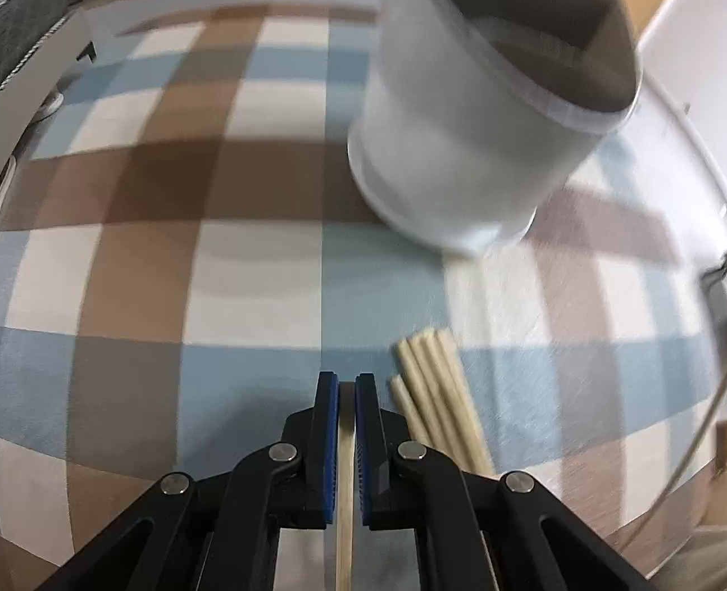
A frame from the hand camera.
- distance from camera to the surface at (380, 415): 3.6 inches
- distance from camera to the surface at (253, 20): 9.9 inches
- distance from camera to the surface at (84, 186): 6.1 inches
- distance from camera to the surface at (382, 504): 2.5 inches
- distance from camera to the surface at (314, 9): 10.8 inches
